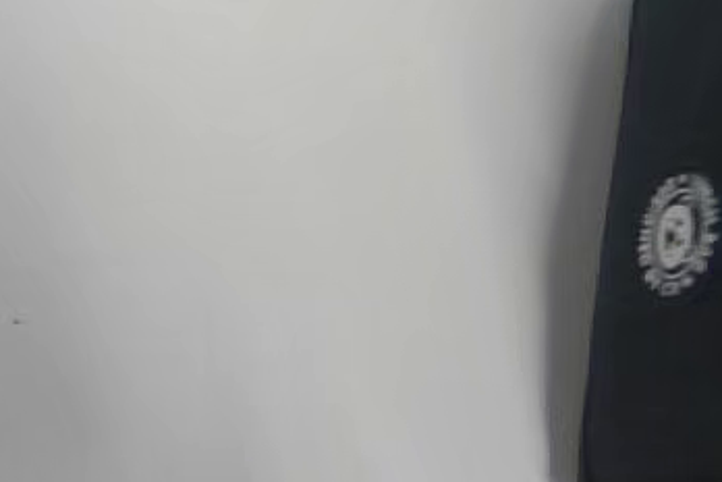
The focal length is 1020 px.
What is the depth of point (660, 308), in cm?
26.1
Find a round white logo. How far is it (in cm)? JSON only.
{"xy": [677, 237], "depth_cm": 26.2}
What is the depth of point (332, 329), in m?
0.32
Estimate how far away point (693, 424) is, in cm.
23.8
